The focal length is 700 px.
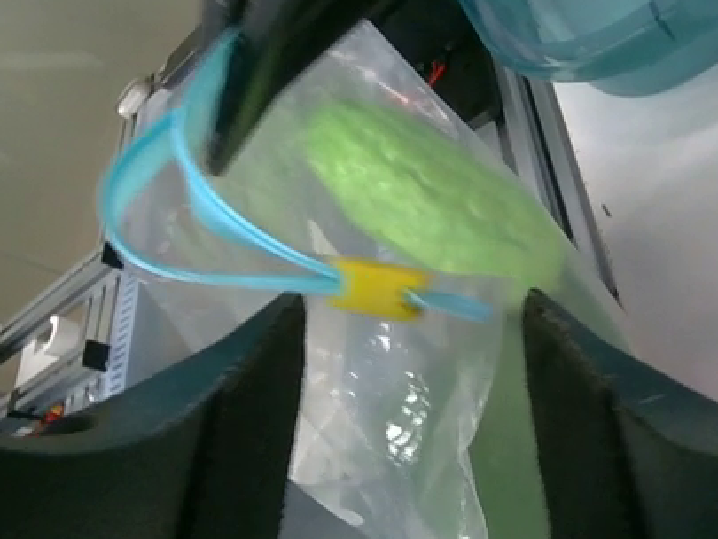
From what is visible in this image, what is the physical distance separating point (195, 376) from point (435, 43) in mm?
449

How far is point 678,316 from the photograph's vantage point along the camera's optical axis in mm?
315

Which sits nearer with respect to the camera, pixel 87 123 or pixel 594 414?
pixel 594 414

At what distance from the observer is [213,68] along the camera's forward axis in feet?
0.556

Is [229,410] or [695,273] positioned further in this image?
[695,273]

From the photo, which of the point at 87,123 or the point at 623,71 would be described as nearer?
the point at 623,71

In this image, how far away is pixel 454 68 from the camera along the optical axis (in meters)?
0.490

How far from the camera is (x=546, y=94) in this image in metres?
0.423

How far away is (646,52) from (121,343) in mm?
579

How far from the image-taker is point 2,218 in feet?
4.454

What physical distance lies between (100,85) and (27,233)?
332mm

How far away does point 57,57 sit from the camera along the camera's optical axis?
4.053 feet

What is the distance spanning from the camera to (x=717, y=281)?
0.307m

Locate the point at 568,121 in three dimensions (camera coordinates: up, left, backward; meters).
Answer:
(0.089, -0.126, -0.404)

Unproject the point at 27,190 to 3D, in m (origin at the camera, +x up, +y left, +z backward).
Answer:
(0.150, 0.621, -1.345)

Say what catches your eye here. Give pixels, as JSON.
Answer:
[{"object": "yellow slider", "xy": [376, 286]}]

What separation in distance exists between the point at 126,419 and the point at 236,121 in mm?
107

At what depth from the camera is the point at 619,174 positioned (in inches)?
14.34
